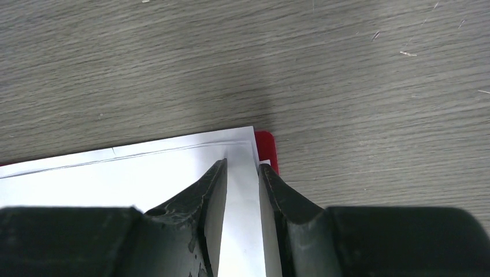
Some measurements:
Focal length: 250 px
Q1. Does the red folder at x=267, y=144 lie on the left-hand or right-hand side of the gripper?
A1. Confirmed: right.

